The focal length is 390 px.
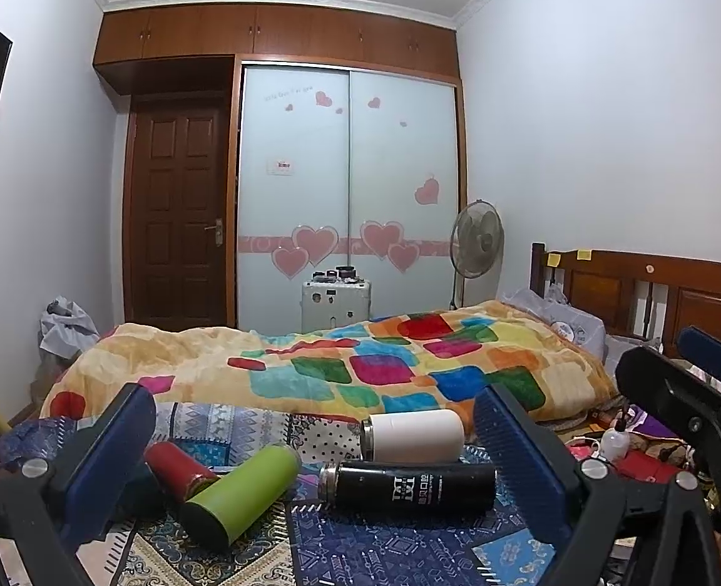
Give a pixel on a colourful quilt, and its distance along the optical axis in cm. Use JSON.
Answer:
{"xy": [346, 368], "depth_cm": 98.1}

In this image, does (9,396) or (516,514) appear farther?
(9,396)

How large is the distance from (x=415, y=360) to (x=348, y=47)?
212.2 cm

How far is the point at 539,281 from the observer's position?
179.0 cm

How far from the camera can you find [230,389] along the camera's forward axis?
742 millimetres

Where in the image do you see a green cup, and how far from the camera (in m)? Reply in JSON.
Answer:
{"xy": [242, 493], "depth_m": 0.358}

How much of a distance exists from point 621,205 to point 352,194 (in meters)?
1.578

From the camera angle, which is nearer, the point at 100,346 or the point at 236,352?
the point at 100,346

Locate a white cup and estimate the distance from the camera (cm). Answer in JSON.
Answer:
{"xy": [412, 435], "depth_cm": 48.8}

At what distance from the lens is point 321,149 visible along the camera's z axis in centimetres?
226.8

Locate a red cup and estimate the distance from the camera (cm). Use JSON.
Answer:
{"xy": [176, 468], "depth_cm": 38.6}

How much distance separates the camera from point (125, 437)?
0.083m

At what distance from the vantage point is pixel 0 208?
106.2 cm

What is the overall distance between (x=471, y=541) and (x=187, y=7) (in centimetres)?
291.6

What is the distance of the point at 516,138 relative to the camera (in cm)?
192.2

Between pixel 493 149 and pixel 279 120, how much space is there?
1337mm

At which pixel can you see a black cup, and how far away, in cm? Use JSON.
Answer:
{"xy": [409, 484], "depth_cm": 39.4}

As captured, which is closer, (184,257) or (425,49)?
(425,49)

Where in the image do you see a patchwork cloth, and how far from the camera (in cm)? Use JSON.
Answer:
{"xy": [377, 581], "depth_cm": 29.4}

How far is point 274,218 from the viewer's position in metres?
2.262

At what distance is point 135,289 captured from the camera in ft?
8.615

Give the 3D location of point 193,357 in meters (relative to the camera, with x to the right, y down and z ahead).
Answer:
(-0.440, 0.177, 0.948)

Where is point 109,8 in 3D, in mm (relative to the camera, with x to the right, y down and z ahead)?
(-1657, -1957, 1658)
